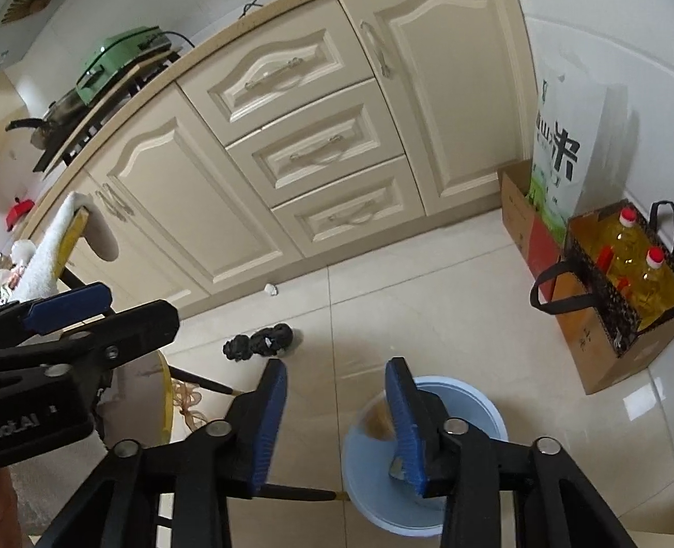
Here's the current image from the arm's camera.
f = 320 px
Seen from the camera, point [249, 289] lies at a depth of 43.8 inches.
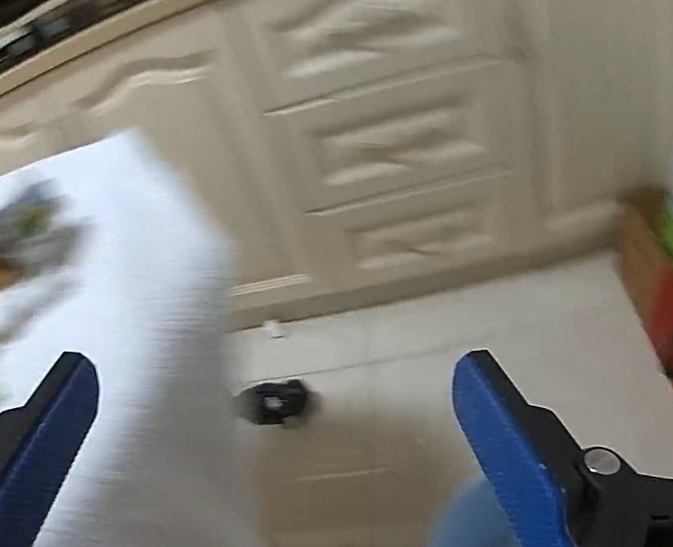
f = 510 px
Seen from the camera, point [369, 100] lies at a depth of 32.4 inches.
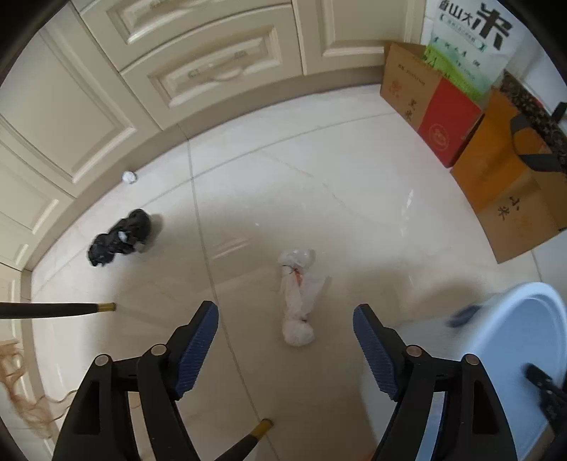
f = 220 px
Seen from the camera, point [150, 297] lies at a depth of 14.9 inches.
